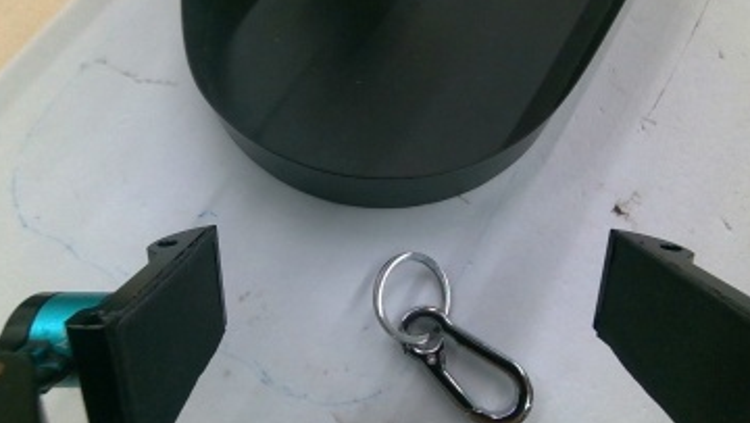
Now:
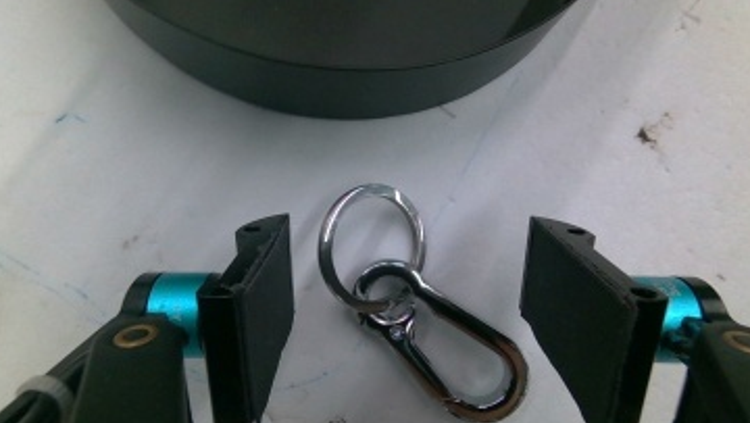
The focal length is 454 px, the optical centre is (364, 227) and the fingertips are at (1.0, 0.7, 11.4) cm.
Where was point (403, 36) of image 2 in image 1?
[431, 148]
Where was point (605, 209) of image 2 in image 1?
[591, 267]
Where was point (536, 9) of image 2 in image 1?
[525, 124]
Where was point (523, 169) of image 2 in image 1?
[524, 239]
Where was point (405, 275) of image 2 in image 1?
[436, 316]
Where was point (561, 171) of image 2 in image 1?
[553, 239]
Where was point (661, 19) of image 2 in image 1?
[625, 124]
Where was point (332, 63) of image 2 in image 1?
[380, 170]
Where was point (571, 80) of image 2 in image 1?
[557, 172]
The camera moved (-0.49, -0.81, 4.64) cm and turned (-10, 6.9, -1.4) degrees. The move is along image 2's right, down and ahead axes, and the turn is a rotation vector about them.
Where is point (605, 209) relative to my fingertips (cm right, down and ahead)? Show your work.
Same point in image 1: (591, 267)
Lens distortion: small
With the camera's turn undone = (591, 267) rotated by (10, -6.9, 1.4) degrees = (526, 192)
Disparity in x = 526 - 605 = -79 px
Pixels from centre = 526 - 364 = 162 px
Depth = (focal length × move right - pixels from centre × move ahead) / disparity = (454 × (-0.49) - 162 × 4.64) / (-79) = (-222.46 - 751.68) / (-79) = -974.14 / (-79) = 12.3 cm
Right of the camera = (x - centre x) × depth / focal length = (605 - 364) × 12.3 / 454 = 6.5 cm
Down from the camera = (y - centre y) × depth / focal length = (209 - 227) × 12.3 / 454 = -0.5 cm
From the fingertips = (right, down, depth) - fingertips = (6.5, -0.5, 12.3) - (1.0, 0.7, 11.4) = (5.5, -1.2, 0.9) cm
Between the fingers? no
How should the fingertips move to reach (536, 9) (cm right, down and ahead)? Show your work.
Same point in image 1: (525, 124)
Lens distortion: small
With the camera's turn undone = (525, 124) rotated by (10, -6.9, 1.4) degrees = (476, 45)
Disparity in x = 476 - 536 = -60 px
Pixels from centre = 476 - 364 = 112 px
Depth = (focal length × move right - pixels from centre × move ahead) / disparity = (454 × (-0.49) - 112 × 4.64) / (-60) = (-222.46 - 519.68) / (-60) = -742.14 / (-60) = 12.4 cm
Right of the camera = (x - centre x) × depth / focal length = (536 - 364) × 12.4 / 454 = 4.7 cm
Down from the camera = (y - centre y) × depth / focal length = (9 - 227) × 12.4 / 454 = -6.0 cm
From the fingertips = (right, down, depth) - fingertips = (4.7, -6.0, 12.4) - (1.0, 0.7, 11.4) = (3.7, -6.7, 1.0) cm
Between the fingers? no
